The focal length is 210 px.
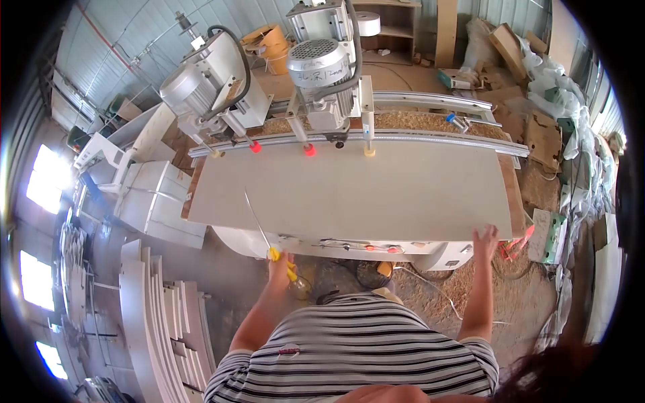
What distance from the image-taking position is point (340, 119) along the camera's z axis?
54.2cm

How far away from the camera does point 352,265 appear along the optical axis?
1.333 metres

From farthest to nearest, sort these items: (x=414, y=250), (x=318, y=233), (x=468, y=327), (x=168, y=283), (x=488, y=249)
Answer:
1. (x=168, y=283)
2. (x=318, y=233)
3. (x=414, y=250)
4. (x=488, y=249)
5. (x=468, y=327)

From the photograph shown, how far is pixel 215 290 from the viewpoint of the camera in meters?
1.485

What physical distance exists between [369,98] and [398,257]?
87.4 cm

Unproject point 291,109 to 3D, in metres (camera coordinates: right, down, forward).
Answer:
(-0.081, -0.278, 0.573)

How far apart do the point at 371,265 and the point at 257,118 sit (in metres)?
1.109

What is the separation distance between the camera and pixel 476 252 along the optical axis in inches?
17.72

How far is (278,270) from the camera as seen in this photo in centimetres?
57.3

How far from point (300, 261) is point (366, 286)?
0.485 metres

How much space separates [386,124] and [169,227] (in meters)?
1.572

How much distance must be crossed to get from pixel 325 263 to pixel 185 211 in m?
0.943

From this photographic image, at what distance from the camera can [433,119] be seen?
70.5 cm

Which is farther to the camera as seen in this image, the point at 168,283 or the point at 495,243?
the point at 168,283

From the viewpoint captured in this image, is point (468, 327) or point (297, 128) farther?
point (297, 128)

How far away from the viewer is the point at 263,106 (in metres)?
0.860

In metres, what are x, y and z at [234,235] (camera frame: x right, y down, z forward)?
(-0.383, 0.155, 0.886)

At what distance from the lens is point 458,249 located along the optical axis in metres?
0.640

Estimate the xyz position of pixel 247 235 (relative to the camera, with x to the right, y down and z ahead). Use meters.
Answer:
(-0.327, 0.156, 0.905)

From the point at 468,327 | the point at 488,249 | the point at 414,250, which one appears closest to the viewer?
the point at 468,327

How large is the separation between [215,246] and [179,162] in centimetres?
125.6

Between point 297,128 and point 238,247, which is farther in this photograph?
point 238,247

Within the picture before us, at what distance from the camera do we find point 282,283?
0.538m
